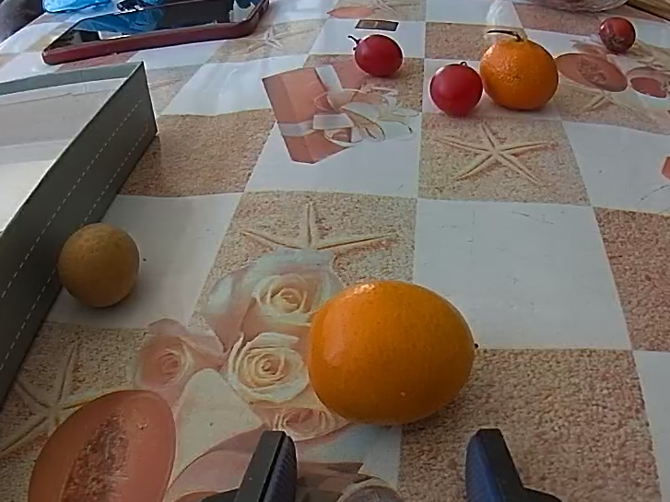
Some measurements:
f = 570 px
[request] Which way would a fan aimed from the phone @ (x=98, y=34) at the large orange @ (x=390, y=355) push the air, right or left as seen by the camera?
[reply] right
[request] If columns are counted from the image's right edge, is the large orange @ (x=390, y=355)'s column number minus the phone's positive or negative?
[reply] negative
